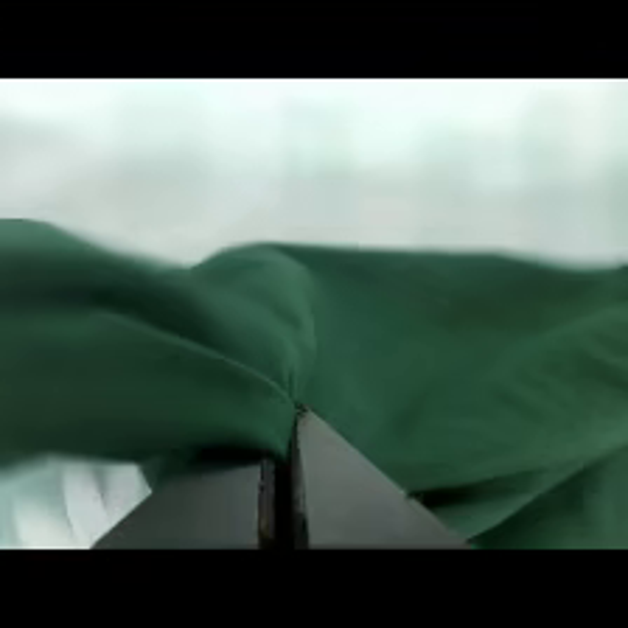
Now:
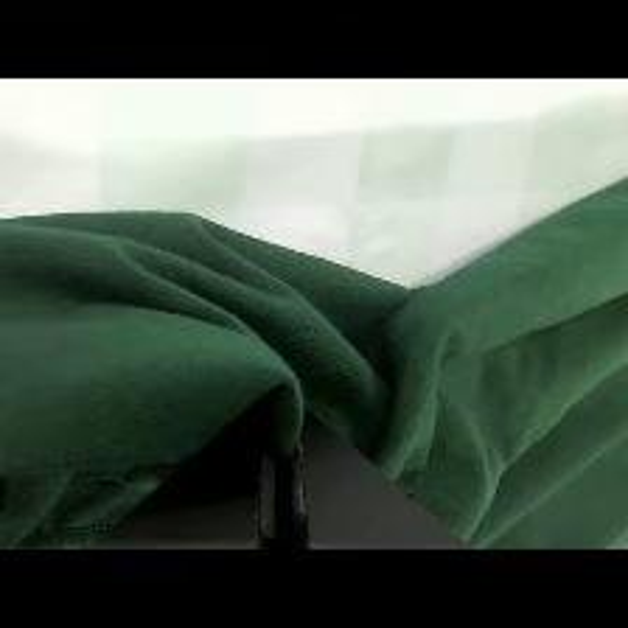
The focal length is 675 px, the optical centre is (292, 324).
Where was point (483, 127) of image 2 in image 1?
[396, 163]
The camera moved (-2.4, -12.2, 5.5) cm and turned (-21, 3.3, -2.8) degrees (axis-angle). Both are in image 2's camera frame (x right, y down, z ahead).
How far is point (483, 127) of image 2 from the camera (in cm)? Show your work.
Match in image 1: (396, 163)
Lens distortion: small
Without the rotation = (396, 163) rotated by (21, -3.3, 2.8) degrees = (387, -130)
Parallax in y = -130 − 127 = -257 px
Pixels from centre = -130 − 324 = -454 px
Depth = (focal length × move down − pixels from centre × move ahead) / parallax = (675 × (-12.2) − (-454) × 5.5) / (-257) = (-8235 − (-2497)) / (-257) = -5738 / (-257) = 22.3 cm
